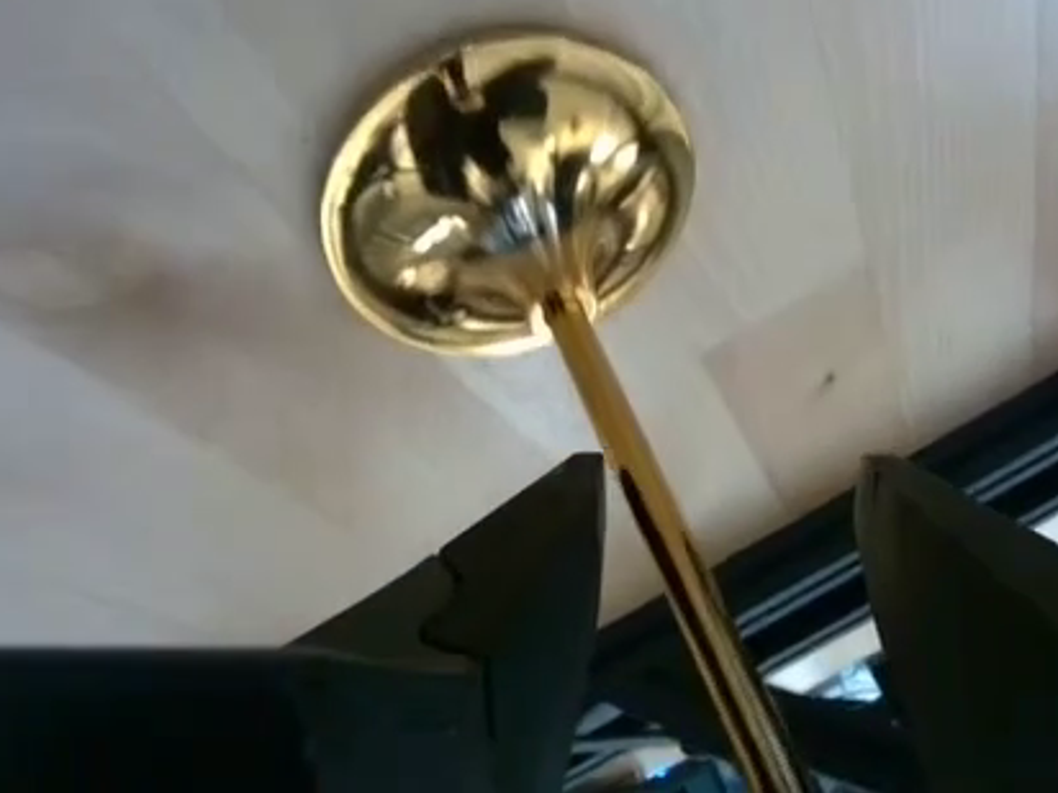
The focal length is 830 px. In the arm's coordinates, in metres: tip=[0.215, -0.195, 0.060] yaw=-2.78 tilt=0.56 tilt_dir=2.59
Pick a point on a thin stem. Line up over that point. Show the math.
Thin stem: at (625, 452)
Spot straight below the gripper: (594, 241)
Error right in the picture ≈ -0.007 m, after correcting for the viewing angle (in raw pixels, the point is right of the landing spot)
Error up in the picture ≈ -0.012 m
Picture right, in the arm's axes = (cos(yaw), sin(yaw)) = (cos(-2.78), sin(-2.78)) = (-0.935, -0.354)
Picture up, in the arm's axes = (-sin(yaw), cos(yaw)) = (0.354, -0.935)
Move = error right × picture right + error up × picture up = -0.007 × (-0.935, -0.354) + (-0.012) × (0.354, -0.935) = (0.002, 0.014) m
New position = tip + move = (0.215, -0.195) + (0.002, 0.014) = (0.217, -0.181) m
Length of the move = √(0.002² + 0.014²) = 0.014 m
Lined up already (within 0.02 m)? 0.014 < 0.02, so yes
